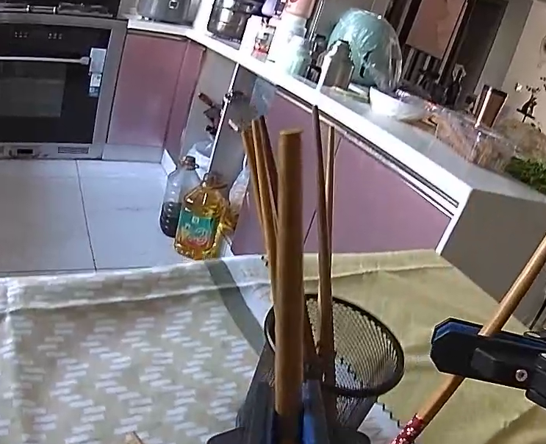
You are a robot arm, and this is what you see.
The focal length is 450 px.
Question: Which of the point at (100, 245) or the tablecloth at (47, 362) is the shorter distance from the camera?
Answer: the tablecloth at (47, 362)

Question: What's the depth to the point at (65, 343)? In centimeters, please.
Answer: 31.0 cm

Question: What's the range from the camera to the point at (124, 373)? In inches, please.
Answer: 12.1 in

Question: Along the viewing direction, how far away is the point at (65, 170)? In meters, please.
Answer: 2.161 m

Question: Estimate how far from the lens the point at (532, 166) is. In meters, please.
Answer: 1.072 m

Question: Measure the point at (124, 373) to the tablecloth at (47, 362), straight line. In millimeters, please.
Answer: 59 mm

